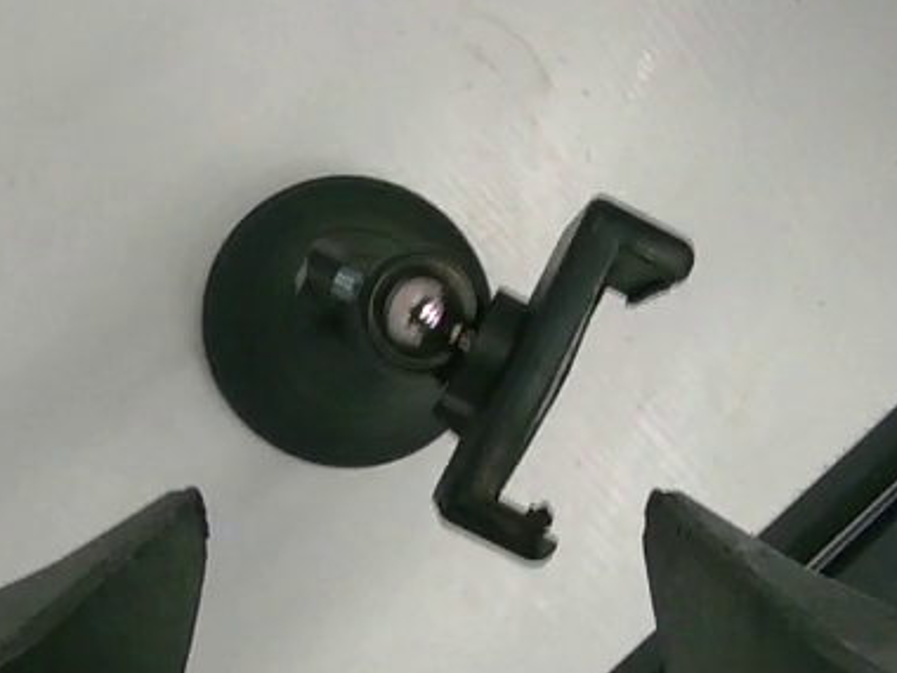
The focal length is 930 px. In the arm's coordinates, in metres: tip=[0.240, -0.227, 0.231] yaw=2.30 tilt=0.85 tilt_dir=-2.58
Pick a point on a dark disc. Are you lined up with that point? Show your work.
Dark disc: pixel (291, 364)
Spot straight below the gripper: (328, 423)
Offset right in the image: about -0.013 m
Offset up in the image: about 0.023 m
Image right, in the arm's axes = (cos(yaw), sin(yaw)) = (cos(2.30), sin(2.30)) = (-0.666, 0.746)
Image up, in the arm's axes = (-sin(yaw), cos(yaw)) = (-0.746, -0.666)
Move = offset right * image right + offset up * image up = -0.013 * (-0.666, 0.746) + 0.023 * (-0.746, -0.666) = (-0.008, -0.025) m
Goal = tip + move = (0.240, -0.227) + (-0.008, -0.025) = (0.232, -0.252) m
Distance to move = sqrt((-0.008)^2 + (-0.025)^2) = 0.026 m
Lined up (within 0.02 m)? 0.026 >= 0.02, so no
